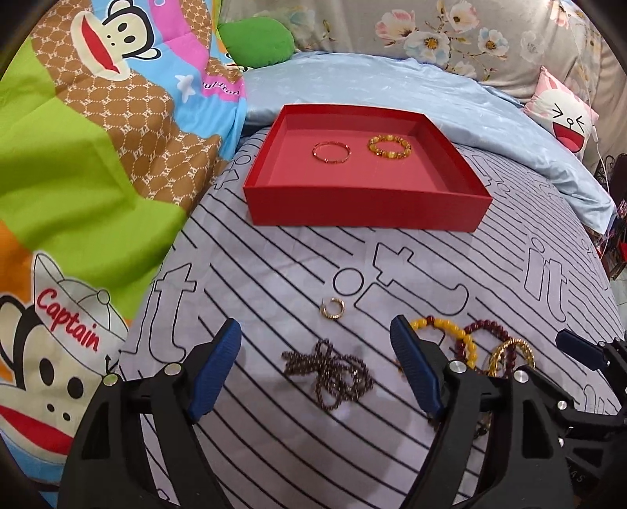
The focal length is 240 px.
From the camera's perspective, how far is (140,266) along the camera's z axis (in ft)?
0.69

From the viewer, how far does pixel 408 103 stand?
0.40m

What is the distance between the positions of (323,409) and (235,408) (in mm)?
60

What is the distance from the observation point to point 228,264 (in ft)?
0.68

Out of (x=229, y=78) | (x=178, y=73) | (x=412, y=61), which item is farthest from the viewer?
(x=412, y=61)

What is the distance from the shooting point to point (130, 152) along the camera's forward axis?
201 millimetres

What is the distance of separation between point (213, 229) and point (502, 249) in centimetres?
31.4

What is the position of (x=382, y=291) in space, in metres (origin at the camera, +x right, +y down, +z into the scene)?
(0.056, 0.030, 0.188)

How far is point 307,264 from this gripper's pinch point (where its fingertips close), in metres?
0.08

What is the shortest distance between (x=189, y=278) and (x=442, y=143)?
1.160 feet

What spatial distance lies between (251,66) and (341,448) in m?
1.03

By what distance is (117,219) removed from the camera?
0.645 feet

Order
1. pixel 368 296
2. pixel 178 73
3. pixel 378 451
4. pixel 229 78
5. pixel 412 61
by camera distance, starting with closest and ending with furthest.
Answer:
pixel 378 451, pixel 368 296, pixel 178 73, pixel 229 78, pixel 412 61

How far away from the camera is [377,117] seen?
0.34 metres

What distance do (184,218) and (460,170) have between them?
33.5 cm

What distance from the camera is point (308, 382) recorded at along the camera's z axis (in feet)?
0.48

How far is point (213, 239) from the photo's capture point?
0.735 feet

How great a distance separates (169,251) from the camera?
0.716 feet

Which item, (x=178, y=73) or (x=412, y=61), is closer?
(x=178, y=73)

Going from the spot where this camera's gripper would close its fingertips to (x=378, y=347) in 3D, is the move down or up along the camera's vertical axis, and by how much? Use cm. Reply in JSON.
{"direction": "down", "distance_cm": 3.2}

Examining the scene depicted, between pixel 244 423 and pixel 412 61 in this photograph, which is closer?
pixel 244 423

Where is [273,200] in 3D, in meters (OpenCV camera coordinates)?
(-0.035, -0.048, 0.206)

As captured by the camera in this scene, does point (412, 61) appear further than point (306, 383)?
Yes

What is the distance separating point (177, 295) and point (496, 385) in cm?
22.5

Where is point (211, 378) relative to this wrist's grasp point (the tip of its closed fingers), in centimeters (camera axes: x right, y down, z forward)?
(-3.8, 1.1, -5.5)

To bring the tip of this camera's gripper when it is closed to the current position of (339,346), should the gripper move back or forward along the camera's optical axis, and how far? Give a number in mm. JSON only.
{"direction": "forward", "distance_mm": 33}

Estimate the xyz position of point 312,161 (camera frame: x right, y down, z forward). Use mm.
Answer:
(-1, -125, 306)
